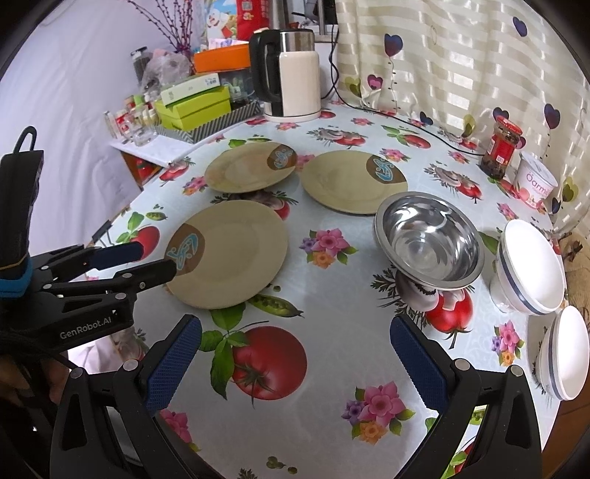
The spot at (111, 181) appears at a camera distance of 80.2 cm.
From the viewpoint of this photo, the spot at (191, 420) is 14.2 cm away.
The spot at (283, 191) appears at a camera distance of 30.9 cm.
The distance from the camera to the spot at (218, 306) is 19.8 cm.
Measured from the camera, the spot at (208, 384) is 16.5 cm away.
